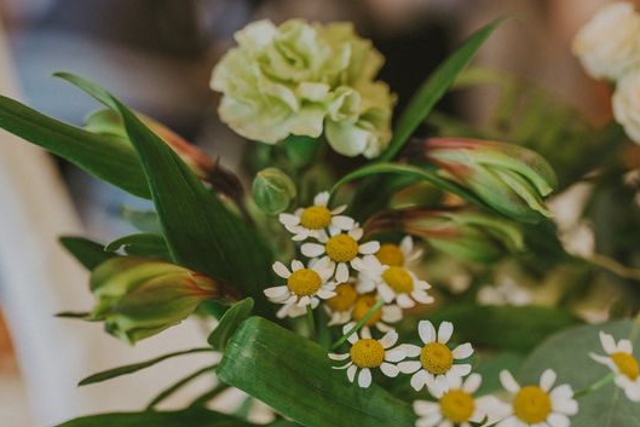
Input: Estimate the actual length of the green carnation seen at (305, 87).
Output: 5.4 cm
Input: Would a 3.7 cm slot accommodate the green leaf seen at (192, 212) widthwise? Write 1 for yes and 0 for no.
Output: 1
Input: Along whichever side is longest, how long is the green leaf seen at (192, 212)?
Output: 9.1 cm
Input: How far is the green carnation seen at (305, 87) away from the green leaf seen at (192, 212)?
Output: 5.1 cm
